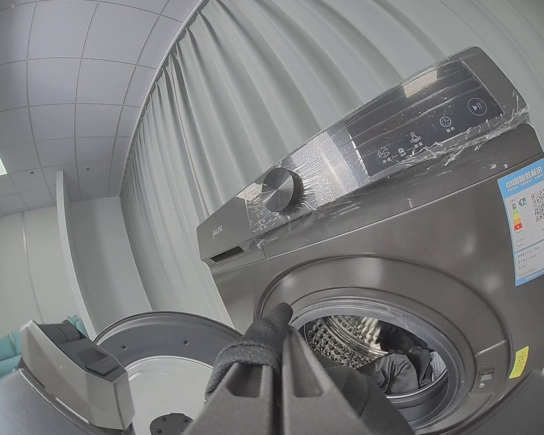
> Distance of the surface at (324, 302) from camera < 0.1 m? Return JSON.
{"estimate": false}
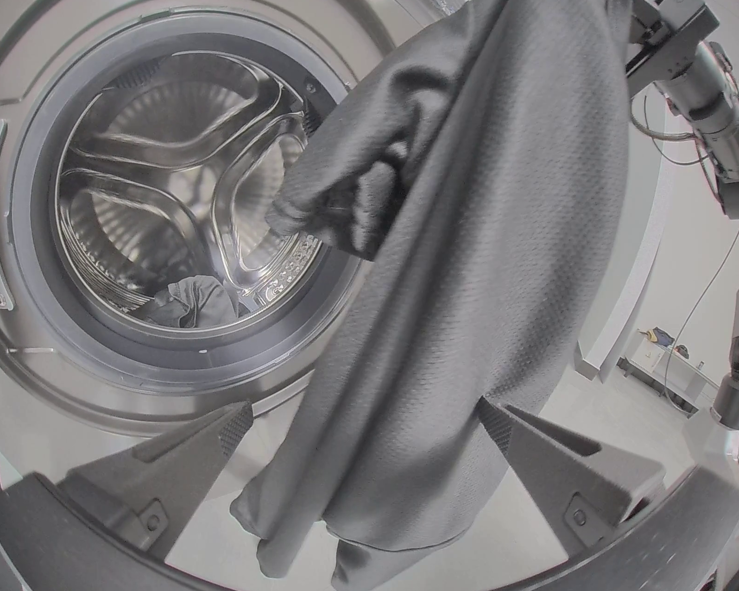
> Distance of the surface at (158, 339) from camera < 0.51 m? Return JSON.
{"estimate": true}
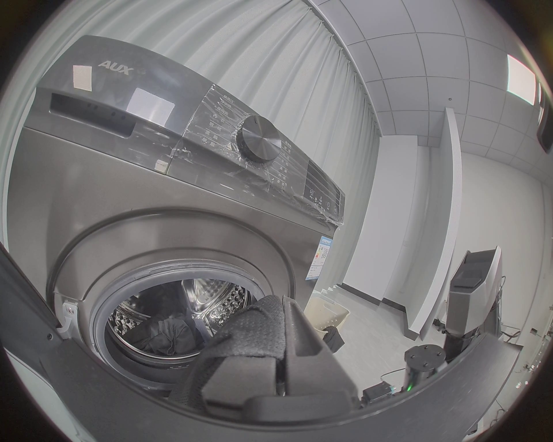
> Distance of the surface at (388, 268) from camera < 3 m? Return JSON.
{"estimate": true}
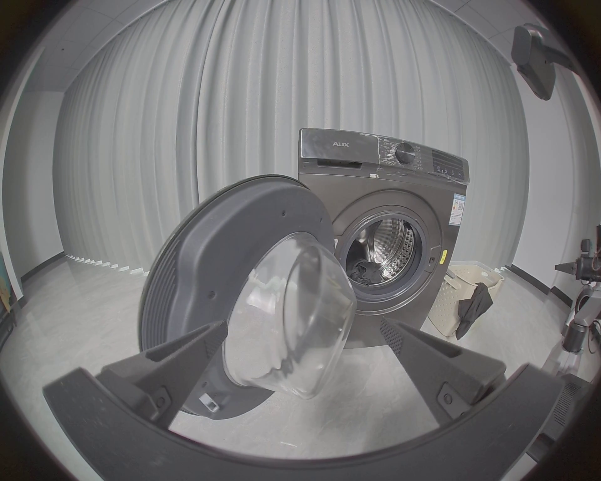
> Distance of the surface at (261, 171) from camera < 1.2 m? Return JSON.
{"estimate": true}
